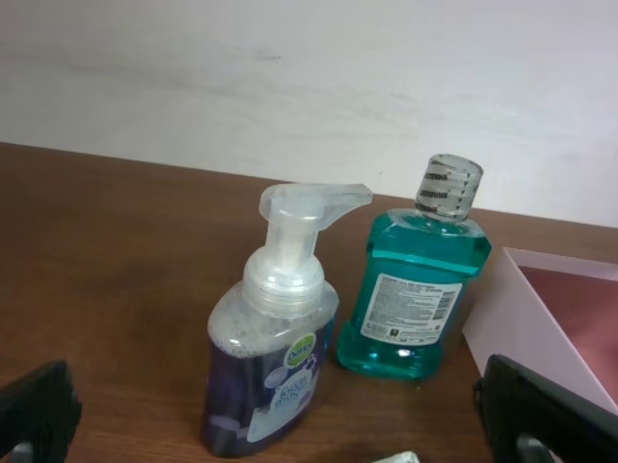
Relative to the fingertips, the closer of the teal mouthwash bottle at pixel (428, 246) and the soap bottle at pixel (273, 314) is the soap bottle.
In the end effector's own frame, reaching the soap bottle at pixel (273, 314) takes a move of 0.3 cm left, 5.4 cm down and 9.5 cm forward.
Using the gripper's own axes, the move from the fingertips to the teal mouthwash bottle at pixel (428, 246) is 9.0 cm right, 4.8 cm down and 15.6 cm forward.
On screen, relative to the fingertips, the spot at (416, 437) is lower.
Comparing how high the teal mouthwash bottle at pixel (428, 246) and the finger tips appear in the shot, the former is higher.
